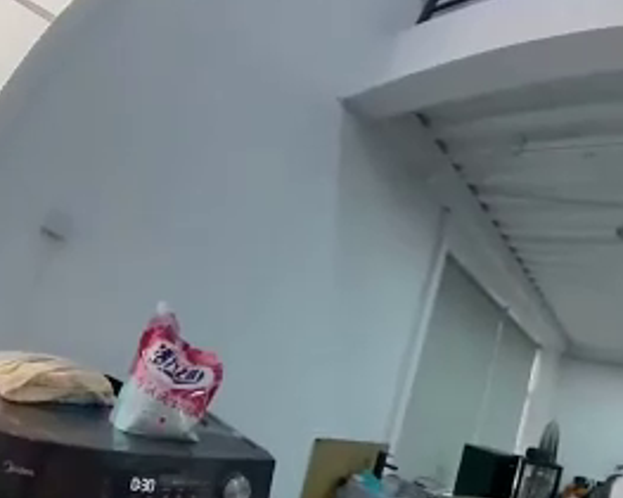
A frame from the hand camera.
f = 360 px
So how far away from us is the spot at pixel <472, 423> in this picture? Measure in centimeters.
307.2 cm
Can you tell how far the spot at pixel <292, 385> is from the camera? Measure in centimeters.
165.6 cm
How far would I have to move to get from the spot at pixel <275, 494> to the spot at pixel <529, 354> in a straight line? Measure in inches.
170.5 in
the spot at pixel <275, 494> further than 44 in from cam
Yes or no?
Yes
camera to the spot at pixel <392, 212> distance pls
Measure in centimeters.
214.4 cm
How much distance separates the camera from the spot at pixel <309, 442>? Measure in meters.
1.679 m
